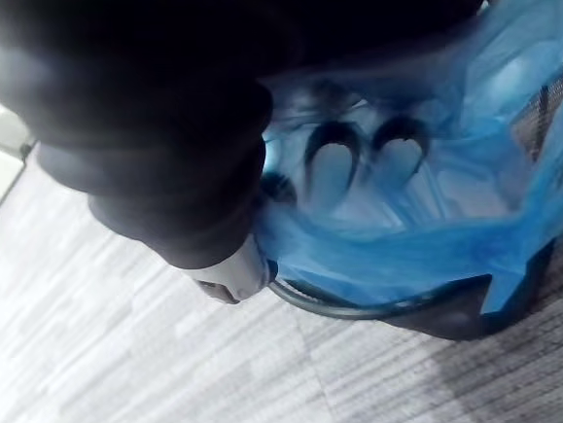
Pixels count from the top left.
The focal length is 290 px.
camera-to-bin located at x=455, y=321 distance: 19.0 centimeters
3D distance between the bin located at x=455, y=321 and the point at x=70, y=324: 130.8 centimeters
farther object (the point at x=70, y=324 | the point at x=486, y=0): the point at x=70, y=324
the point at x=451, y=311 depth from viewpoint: 18.9 centimeters
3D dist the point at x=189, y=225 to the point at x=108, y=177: 2.4 centimeters
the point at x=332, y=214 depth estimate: 12.0 centimeters
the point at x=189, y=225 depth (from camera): 8.2 centimeters
